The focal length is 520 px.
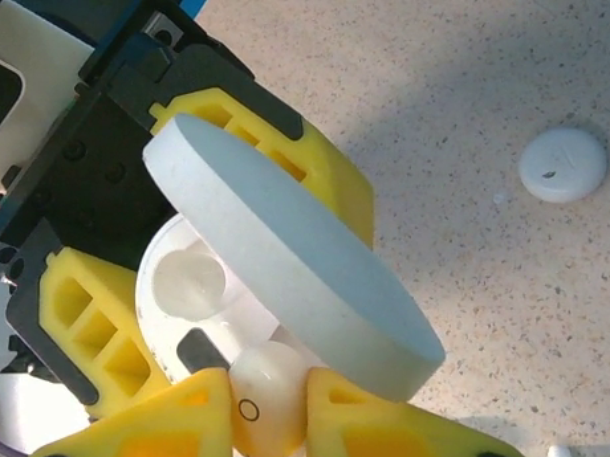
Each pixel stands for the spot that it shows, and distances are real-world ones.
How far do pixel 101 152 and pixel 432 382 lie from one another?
0.298 m

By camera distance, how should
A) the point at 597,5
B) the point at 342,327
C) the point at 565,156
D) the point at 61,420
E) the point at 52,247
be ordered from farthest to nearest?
the point at 61,420
the point at 597,5
the point at 565,156
the point at 52,247
the point at 342,327

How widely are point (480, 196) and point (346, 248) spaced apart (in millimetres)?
326

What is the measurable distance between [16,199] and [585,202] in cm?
32.9

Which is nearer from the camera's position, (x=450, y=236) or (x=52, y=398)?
(x=450, y=236)

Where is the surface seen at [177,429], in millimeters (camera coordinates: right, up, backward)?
(-17, -27, -70)

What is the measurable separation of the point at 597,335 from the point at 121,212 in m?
0.291

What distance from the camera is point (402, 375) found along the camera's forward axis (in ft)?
0.224

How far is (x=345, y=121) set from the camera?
0.465 m

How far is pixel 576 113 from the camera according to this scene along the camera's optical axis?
35.7cm

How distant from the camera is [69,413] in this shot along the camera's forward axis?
0.595m

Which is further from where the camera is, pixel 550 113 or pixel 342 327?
pixel 550 113

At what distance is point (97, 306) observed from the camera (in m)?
0.123

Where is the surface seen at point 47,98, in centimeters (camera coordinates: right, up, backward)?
(-7.4, 3.7, -14.1)

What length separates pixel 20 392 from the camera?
66.7cm

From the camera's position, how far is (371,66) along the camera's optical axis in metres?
0.464

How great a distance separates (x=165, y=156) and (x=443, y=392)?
0.334 meters

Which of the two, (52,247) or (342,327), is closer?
(342,327)

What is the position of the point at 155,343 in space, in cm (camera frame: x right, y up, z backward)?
(-3.3, -2.5, -11.2)

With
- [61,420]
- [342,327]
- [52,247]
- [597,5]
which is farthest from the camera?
[61,420]

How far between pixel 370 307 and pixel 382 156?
377mm

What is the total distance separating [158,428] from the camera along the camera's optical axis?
0.231 ft

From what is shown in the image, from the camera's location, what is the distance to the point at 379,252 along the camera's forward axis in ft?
1.362
